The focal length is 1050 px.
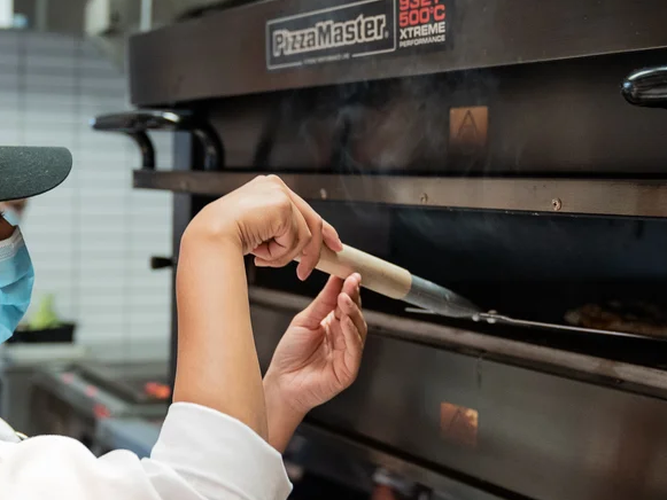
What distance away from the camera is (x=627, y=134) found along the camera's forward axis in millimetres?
1036

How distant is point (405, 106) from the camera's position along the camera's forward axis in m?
1.28

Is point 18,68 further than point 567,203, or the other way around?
point 18,68

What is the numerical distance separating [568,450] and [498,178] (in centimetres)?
28

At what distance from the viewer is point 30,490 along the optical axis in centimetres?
89

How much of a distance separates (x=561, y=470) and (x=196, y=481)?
397 millimetres

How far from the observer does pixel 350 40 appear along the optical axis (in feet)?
4.00

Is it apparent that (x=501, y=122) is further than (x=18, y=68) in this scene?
No

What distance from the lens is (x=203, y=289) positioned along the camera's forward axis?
0.95m

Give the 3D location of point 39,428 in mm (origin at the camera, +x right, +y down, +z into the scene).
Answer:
(-1097, 667, 3872)

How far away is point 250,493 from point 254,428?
6 centimetres

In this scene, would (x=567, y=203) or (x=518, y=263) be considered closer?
(x=567, y=203)

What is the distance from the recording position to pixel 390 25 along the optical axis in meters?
1.16

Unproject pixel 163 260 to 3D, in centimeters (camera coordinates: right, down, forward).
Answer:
(-28, 2, 170)

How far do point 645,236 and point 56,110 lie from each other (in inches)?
142

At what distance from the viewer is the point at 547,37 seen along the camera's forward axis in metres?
0.98

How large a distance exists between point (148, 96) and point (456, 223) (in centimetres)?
54

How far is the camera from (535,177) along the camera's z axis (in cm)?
109

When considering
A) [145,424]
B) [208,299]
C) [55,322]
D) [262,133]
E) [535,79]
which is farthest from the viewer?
[55,322]

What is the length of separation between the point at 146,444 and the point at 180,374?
165cm

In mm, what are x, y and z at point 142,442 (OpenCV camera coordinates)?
(-469, 473, 2563)

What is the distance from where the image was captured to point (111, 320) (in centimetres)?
502

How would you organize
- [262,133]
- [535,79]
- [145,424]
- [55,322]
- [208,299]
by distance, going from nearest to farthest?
[208,299] → [535,79] → [262,133] → [145,424] → [55,322]
